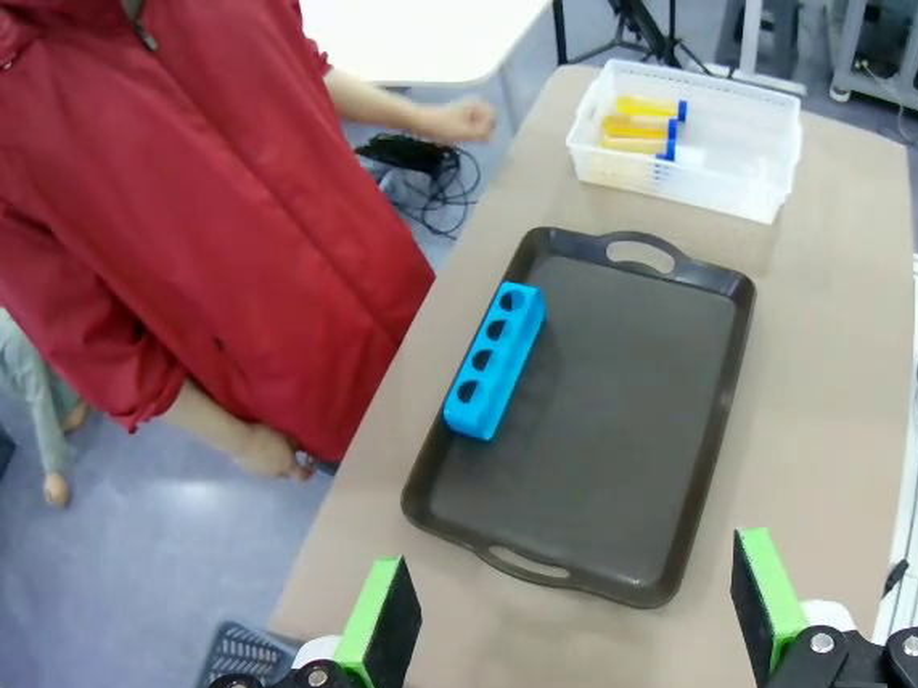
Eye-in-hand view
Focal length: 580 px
The physical length of the blue four-hole rack comes to roughly seven inches.
